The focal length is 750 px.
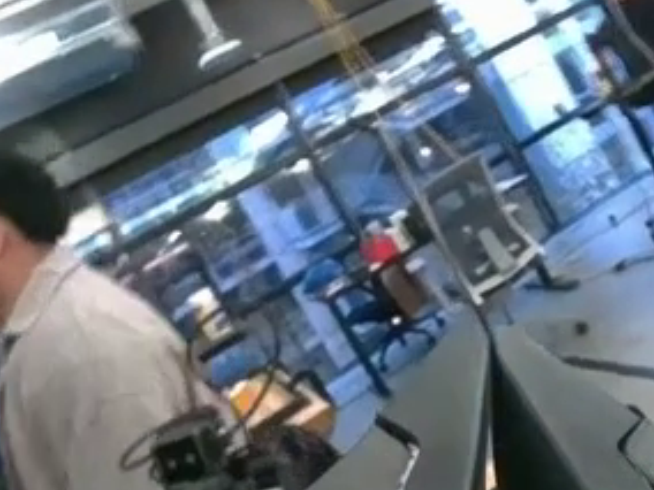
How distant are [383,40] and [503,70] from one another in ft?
2.702

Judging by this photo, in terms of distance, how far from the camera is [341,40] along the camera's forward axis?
4.904 m

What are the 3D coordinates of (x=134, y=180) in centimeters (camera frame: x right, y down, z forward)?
(-114.0, -39.4, 474.5)

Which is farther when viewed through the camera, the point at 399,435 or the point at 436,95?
the point at 436,95

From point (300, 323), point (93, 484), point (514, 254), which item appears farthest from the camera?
point (300, 323)

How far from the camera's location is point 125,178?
4.742 meters

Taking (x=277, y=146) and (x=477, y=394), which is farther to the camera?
(x=277, y=146)

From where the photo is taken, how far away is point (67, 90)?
4.499m

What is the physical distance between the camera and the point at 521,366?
0.088 m

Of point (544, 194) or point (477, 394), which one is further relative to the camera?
point (544, 194)

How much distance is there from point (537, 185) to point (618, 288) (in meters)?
1.050

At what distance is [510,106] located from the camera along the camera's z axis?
4909 mm

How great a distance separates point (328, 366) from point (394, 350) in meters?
0.633

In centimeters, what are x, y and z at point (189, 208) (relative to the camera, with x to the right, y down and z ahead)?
(-81.4, -22.8, 475.6)

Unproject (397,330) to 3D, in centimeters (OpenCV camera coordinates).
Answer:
(41.0, 47.6, 419.6)

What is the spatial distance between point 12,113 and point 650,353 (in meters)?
3.634

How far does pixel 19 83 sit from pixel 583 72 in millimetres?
3441

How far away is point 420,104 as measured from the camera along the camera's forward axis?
4.903 m

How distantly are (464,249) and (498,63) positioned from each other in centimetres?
172.3

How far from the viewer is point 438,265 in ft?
13.335

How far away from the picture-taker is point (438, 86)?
4.916 m

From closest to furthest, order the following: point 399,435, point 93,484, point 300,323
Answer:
point 399,435 < point 93,484 < point 300,323

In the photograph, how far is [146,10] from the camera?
479.5 cm
